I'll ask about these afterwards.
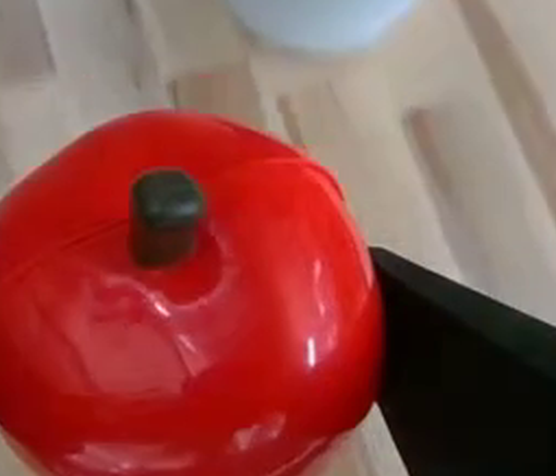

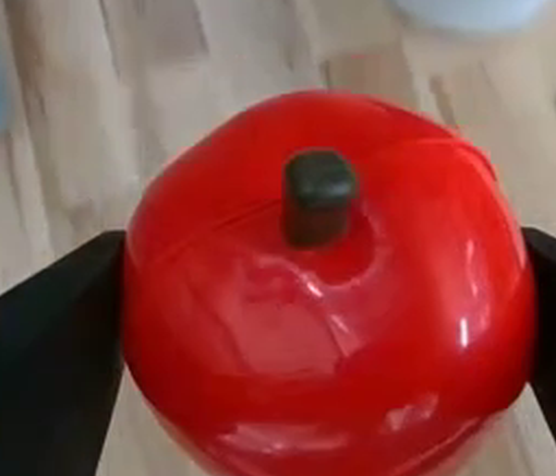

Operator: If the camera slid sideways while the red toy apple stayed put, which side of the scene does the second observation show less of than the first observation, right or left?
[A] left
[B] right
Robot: [B] right
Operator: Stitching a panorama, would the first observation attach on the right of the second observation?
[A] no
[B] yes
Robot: [B] yes
